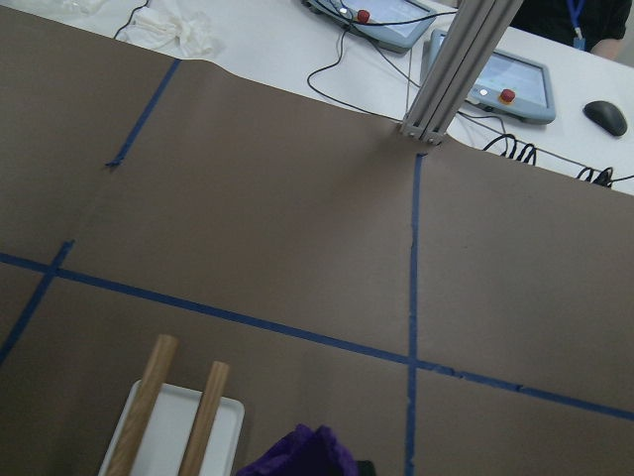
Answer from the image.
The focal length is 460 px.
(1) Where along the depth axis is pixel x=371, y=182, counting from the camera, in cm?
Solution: 66.5
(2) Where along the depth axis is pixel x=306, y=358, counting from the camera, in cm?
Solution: 49.6
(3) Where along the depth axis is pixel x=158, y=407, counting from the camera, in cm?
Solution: 43.5
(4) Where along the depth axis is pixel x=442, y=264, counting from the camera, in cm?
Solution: 61.0
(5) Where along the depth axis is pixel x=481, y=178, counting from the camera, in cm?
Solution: 72.5
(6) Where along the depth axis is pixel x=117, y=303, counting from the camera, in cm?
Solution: 48.4
